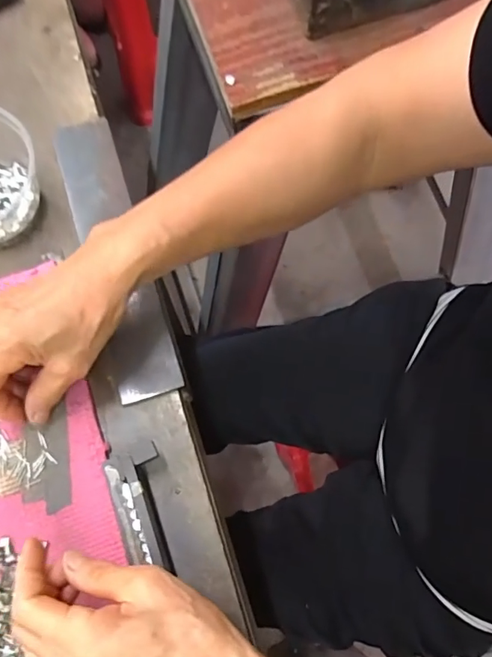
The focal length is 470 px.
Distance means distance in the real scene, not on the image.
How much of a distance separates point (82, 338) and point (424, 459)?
0.946 feet

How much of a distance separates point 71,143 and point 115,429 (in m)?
0.25

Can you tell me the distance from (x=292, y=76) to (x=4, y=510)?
46.3 centimetres

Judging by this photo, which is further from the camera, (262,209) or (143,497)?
(262,209)

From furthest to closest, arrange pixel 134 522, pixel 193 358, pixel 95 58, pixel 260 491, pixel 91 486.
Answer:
pixel 95 58
pixel 260 491
pixel 193 358
pixel 91 486
pixel 134 522

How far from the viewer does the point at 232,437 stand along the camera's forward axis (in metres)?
0.54

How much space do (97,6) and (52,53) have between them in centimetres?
92.6

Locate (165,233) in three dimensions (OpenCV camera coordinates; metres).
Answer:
(-0.051, -0.054, 0.312)

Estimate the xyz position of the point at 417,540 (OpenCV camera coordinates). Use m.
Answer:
(0.144, 0.180, 0.369)

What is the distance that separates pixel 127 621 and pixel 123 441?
0.14 m

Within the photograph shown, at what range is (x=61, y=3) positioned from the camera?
493 millimetres

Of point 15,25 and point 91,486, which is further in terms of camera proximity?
point 15,25

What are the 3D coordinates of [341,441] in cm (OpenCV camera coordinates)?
(10.6, 13.0, 50.9)

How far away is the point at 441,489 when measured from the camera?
349 millimetres

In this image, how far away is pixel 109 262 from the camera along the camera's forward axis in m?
0.30

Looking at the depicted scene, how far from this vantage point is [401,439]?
43.4 cm

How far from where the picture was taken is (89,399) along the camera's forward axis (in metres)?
0.34

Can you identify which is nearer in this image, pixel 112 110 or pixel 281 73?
pixel 281 73

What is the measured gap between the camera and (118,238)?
12.19 inches

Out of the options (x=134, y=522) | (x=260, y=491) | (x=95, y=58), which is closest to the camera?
(x=134, y=522)

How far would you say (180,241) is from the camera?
0.32 m

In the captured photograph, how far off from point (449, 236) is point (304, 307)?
1.118ft

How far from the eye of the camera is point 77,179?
0.42m
